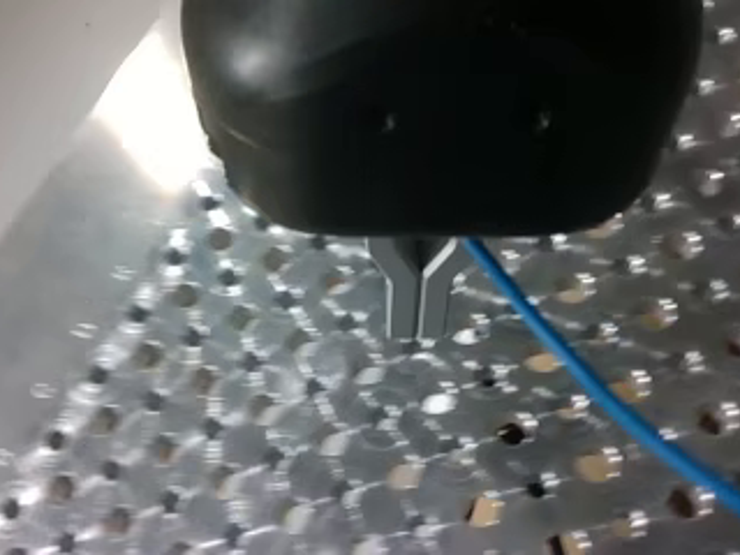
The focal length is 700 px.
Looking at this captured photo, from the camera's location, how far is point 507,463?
0.16 metres

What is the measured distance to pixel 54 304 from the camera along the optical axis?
0.21 metres

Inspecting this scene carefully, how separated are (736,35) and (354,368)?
0.475ft

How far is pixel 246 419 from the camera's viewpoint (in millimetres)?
182

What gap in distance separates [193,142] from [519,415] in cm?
13.5

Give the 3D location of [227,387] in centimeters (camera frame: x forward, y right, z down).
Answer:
(18.7, -3.8, 2.9)

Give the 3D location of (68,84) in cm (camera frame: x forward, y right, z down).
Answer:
(25.4, -10.8, -6.9)

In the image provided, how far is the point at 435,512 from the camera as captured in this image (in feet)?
0.53

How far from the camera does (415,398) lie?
176mm

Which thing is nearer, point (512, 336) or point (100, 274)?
point (512, 336)

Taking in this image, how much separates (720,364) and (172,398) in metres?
0.14

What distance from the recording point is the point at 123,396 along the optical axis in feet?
0.63

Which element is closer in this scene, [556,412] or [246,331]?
[556,412]

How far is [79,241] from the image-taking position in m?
0.22

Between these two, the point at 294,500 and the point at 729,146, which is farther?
the point at 729,146

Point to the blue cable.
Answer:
(602,387)

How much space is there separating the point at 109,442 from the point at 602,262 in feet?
0.45

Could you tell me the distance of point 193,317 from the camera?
0.20 m
